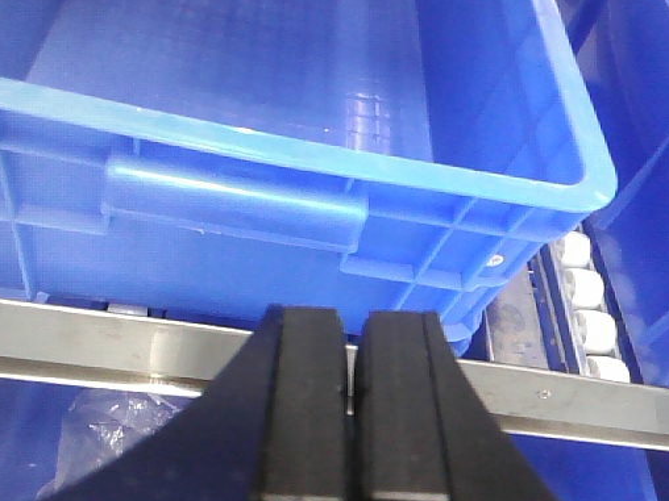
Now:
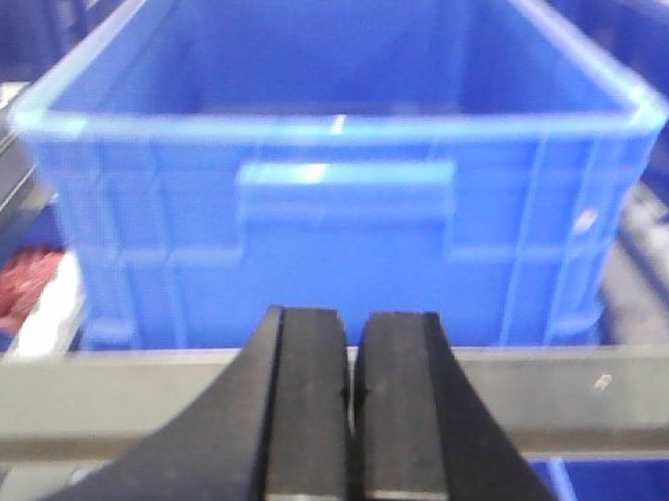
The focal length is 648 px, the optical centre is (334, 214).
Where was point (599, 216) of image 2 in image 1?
[506, 261]
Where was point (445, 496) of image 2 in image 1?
on the gripper
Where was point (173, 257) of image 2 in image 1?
[20, 214]
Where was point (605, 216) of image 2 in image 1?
[511, 261]
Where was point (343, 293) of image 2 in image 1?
[219, 282]
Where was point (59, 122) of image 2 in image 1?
out of view
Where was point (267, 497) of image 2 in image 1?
on the gripper
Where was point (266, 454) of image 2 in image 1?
on the gripper
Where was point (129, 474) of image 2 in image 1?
on the gripper
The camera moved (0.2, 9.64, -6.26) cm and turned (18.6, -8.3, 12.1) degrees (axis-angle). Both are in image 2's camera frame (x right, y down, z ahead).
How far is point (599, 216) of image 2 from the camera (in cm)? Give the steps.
Same point in image 1: (506, 261)
Lens distortion: small
Without the rotation = (506, 261) rotated by (-18.6, 8.3, -12.1) degrees = (659, 439)
Disparity in y = 439 - 216 = 223 px
Pixels from centre = 439 - 214 = 225 px
Depth = (focal length · move down - pixels from centre · move ahead) / disparity = (648 · 9.64 - 225 · (-6.26)) / 223 = (6246.72 - (-1408.5)) / 223 = 7655.22 / 223 = 34.3 cm
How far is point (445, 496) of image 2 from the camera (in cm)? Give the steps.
Same point in image 1: it moves with the camera, so can't triangulate
Depth by eye ≈ 7.4 cm
